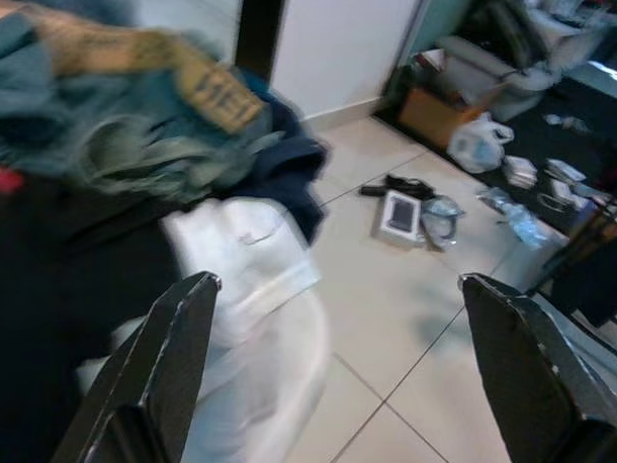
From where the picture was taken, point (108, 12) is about 300 mm away.
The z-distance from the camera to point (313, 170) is 286 mm.
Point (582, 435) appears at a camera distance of 65 mm.
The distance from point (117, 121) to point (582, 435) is 245 mm.
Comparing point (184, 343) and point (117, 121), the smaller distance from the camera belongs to point (184, 343).
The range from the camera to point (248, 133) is 268 mm.
